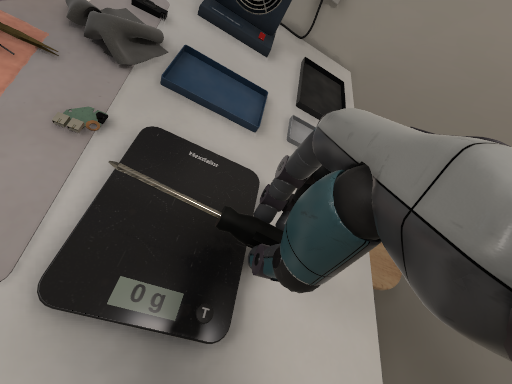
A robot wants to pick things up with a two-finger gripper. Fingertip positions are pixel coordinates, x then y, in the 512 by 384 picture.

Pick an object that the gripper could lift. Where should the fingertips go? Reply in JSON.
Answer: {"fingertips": [[39, 117], [117, 120]]}

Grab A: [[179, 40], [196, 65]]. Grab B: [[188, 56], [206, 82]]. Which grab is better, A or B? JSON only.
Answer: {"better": "A", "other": "misses"}

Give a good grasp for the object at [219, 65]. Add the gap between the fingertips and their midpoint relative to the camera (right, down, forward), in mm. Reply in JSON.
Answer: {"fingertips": [[187, 108], [209, 95]], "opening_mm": 56, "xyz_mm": [-92, -146, 390]}

